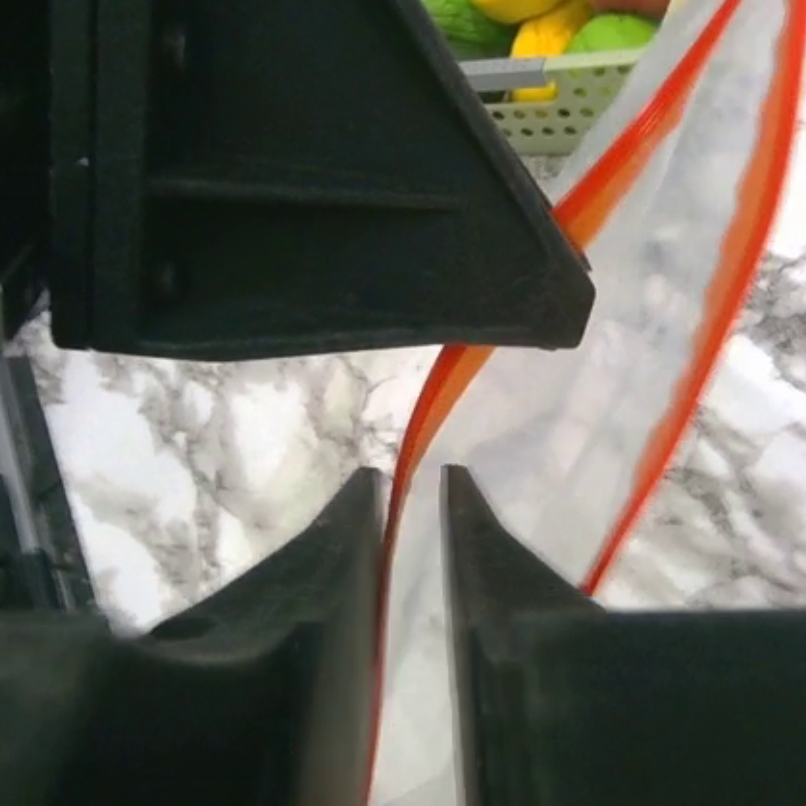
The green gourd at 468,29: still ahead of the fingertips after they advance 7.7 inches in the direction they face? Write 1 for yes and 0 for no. 1
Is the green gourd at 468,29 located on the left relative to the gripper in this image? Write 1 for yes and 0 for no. 0
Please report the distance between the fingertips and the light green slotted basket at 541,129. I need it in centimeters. 37.8
